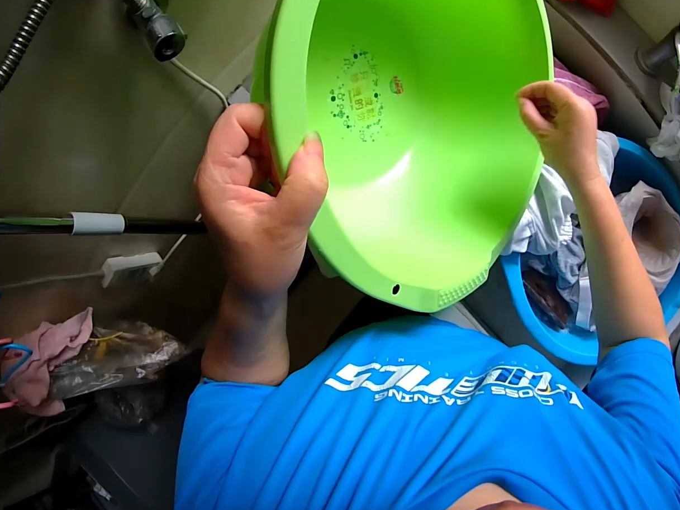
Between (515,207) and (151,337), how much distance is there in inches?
29.10

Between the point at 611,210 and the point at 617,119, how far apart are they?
1.144ft

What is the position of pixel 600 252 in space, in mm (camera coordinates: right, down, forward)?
(252, 0, 266)

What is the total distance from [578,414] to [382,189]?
0.335 metres

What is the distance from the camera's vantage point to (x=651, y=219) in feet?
1.495

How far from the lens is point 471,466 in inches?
6.25

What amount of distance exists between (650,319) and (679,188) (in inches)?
13.93

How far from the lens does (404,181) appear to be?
420 millimetres

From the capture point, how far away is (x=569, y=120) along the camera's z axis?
24.8cm

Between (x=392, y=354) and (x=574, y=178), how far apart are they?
0.238 m

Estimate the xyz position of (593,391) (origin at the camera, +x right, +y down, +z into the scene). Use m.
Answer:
(0.238, 0.139, 0.247)

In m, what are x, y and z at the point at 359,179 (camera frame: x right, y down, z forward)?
(0.024, -0.096, 0.432)

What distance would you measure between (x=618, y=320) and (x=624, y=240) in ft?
0.270

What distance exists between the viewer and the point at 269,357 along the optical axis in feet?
0.960

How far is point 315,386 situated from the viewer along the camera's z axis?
0.257m

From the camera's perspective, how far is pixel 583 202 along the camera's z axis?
0.265 m

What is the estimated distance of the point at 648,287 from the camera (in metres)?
0.239

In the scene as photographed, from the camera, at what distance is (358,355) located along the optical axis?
287mm
